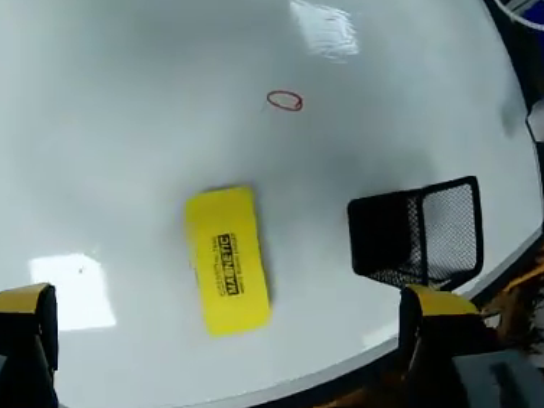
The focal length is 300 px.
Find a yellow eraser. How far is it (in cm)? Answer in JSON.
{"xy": [222, 231], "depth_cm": 21.3}
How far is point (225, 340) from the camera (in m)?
0.221
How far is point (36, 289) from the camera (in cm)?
7.9
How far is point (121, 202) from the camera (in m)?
0.228
